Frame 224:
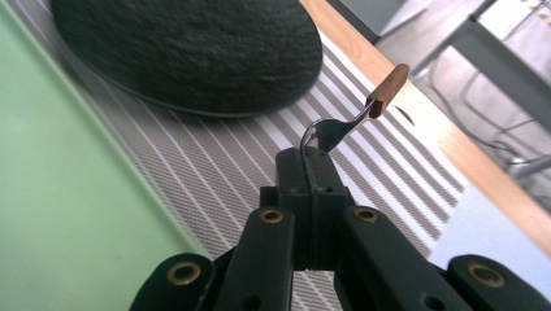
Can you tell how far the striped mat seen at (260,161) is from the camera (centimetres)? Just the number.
20.2
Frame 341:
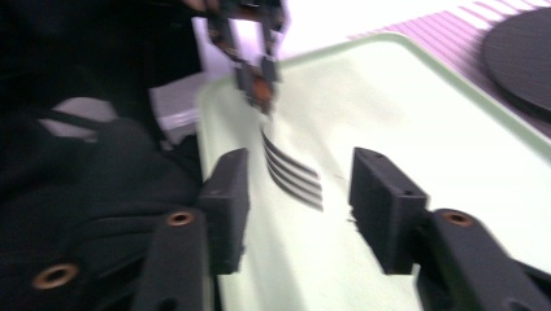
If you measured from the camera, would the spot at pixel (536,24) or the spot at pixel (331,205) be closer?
spot at pixel (331,205)
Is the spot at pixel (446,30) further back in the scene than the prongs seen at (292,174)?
Yes
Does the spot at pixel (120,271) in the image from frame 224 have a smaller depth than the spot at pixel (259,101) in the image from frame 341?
Yes
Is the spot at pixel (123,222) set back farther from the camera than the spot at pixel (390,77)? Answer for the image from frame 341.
No
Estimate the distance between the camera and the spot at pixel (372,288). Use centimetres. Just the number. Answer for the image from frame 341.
18.3
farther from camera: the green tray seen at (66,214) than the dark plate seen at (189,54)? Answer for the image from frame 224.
No
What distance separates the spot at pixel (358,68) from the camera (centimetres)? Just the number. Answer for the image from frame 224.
30.6
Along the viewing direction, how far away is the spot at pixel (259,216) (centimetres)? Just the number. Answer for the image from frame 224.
7.4
